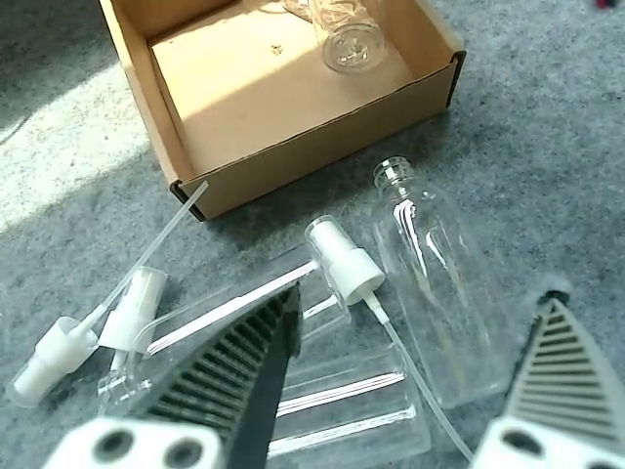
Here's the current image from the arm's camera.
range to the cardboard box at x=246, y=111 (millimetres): 263
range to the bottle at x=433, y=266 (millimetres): 213
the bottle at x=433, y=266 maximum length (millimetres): 122
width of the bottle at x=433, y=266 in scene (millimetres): 42
